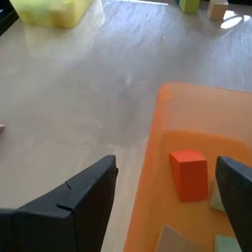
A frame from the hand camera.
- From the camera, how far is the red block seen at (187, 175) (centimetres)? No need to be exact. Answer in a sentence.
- Looking through the camera, the red block seen at (187, 175) is about 22 centimetres away.
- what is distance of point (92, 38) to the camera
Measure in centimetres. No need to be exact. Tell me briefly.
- The distance between the lens and point (92, 38) is 40 centimetres.
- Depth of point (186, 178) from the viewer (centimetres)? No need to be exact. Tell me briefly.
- The range from the camera to point (186, 178) is 22 centimetres.
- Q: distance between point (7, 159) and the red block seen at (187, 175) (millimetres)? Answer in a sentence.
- The vector from point (7, 159) to the red block seen at (187, 175) has a length of 201 millimetres.
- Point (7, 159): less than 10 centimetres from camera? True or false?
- false
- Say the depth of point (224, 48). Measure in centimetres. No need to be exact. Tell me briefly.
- Point (224, 48) appears at a camera distance of 38 centimetres.
